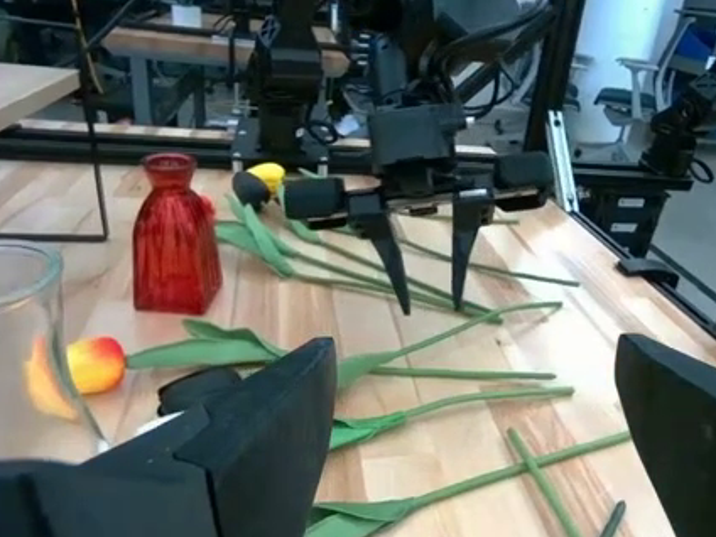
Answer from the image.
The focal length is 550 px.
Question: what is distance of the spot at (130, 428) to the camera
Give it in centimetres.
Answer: 33.0

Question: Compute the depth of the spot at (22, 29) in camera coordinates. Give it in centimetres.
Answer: 363.9

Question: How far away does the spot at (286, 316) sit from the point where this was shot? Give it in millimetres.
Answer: 440

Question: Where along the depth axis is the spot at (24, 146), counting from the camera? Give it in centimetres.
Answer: 71.3

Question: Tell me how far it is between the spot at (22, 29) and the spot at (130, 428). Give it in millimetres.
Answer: 4136

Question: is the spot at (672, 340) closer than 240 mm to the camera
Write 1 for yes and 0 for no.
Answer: 0

